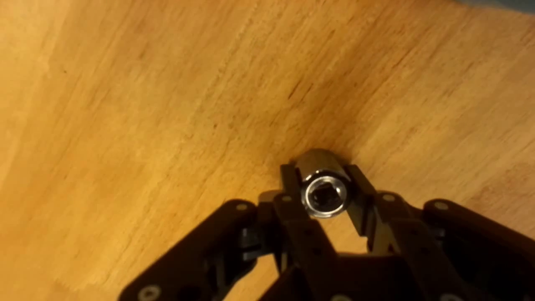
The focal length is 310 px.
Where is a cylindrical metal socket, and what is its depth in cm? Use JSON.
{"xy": [324, 176], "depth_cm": 14.6}
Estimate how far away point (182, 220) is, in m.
0.196
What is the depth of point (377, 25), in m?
0.142
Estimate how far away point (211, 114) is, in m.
0.167
